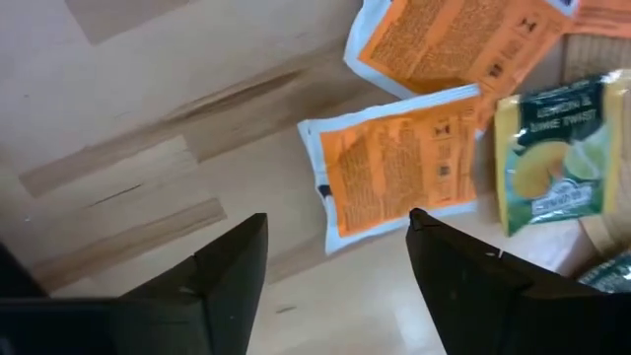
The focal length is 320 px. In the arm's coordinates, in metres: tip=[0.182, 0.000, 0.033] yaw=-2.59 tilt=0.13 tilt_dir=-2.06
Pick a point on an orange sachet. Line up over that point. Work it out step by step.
Orange sachet: at (399, 163)
Spot straight below the gripper: (326, 191)
Error right in the picture ≈ 0.032 m
Error up in the picture ≈ 0.012 m
Picture right, in the arm's axes = (cos(yaw), sin(yaw)) = (cos(-2.59), sin(-2.59)) = (-0.852, -0.524)
Picture up, in the arm's axes = (-sin(yaw), cos(yaw)) = (0.524, -0.852)
Move = error right × picture right + error up × picture up = 0.032 × (-0.852, -0.524) + 0.012 × (0.524, -0.852) = (-0.021, -0.027) m
Goal = tip + move = (0.182, 0.000) + (-0.021, -0.027) = (0.161, -0.027) m
Distance to move = √((-0.021)² + (-0.027)²) = 0.034 m
Lined up already (within 0.02 m)? 0.034 ≥ 0.02, so no
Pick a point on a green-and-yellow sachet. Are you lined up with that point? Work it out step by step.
Green-and-yellow sachet: at (552, 152)
Spot straight below the gripper: (326, 191)
Error right in the picture ≈ 0.108 m
Error up in the picture ≈ 0.016 m
Picture right, in the arm's axes = (cos(yaw), sin(yaw)) = (cos(-2.59), sin(-2.59)) = (-0.852, -0.524)
Picture up, in the arm's axes = (-sin(yaw), cos(yaw)) = (0.524, -0.852)
Move = error right × picture right + error up × picture up = 0.108 × (-0.852, -0.524) + 0.016 × (0.524, -0.852) = (-0.084, -0.070) m
Goal = tip + move = (0.182, 0.000) + (-0.084, -0.070) = (0.098, -0.070) m
Distance to move = √((-0.084)² + (-0.070)²) = 0.109 m
Lined up (within 0.02 m)? 0.109 ≥ 0.02, so no
